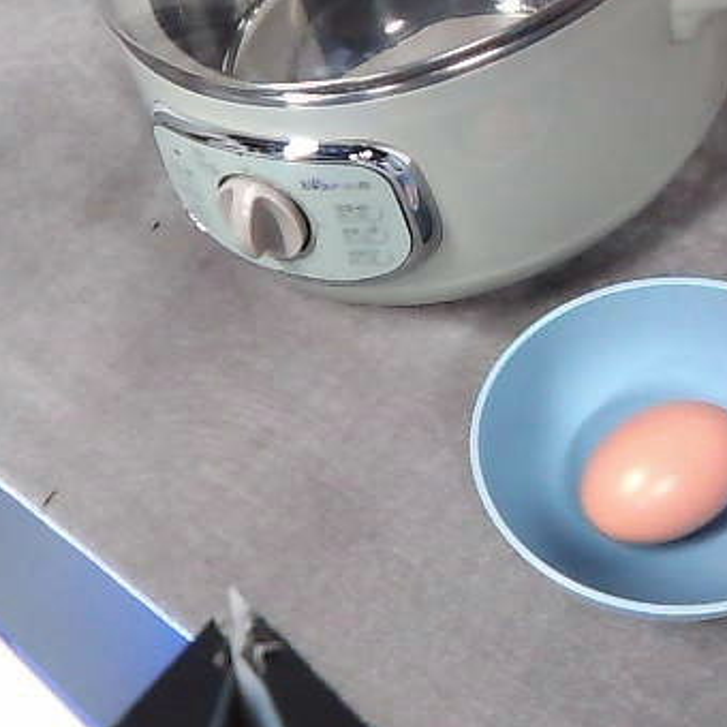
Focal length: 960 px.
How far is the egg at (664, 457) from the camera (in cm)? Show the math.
Real span ≈ 4.9 cm
Opposite edges: (664, 403), (664, 544)
Span in the image = 544 − 403 = 141 px
Distance = focal length × real span / span in the image = 960 × 4.9 / 141 = 33.4 cm
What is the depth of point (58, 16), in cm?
62.0
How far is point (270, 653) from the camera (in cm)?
11.7
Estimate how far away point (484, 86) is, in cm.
30.6
